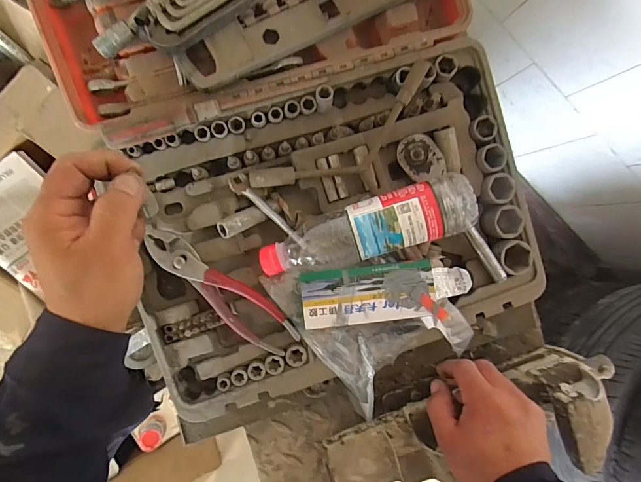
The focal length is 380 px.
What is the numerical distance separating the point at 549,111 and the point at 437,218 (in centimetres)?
68.1

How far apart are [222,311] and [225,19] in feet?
0.998

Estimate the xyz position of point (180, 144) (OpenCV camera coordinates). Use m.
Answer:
(-0.153, -0.106, 0.415)

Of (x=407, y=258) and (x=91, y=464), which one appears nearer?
(x=91, y=464)

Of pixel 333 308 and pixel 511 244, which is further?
pixel 511 244

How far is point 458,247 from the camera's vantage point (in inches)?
18.68

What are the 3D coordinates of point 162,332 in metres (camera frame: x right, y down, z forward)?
(-0.174, 0.101, 0.417)

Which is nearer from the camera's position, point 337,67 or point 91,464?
point 91,464

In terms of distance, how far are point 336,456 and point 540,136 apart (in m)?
0.875

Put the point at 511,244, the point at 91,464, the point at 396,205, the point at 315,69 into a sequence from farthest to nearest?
the point at 511,244 → the point at 315,69 → the point at 396,205 → the point at 91,464

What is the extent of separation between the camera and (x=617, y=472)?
666 mm

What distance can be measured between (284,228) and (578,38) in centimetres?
65.1

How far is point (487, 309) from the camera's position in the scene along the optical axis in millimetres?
457

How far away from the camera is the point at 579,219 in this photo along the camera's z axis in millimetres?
1144

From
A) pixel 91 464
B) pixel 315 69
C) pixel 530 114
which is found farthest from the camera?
pixel 530 114

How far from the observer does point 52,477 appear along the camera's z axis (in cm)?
24.8

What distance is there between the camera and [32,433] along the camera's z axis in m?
0.244

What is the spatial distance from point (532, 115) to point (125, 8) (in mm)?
866

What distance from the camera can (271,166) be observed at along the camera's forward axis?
0.432 meters

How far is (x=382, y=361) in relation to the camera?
0.434 meters

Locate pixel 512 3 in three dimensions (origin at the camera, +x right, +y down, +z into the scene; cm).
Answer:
(35.5, -43.8, 69.9)

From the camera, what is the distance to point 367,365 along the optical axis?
0.433 metres

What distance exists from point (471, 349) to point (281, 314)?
0.879ft
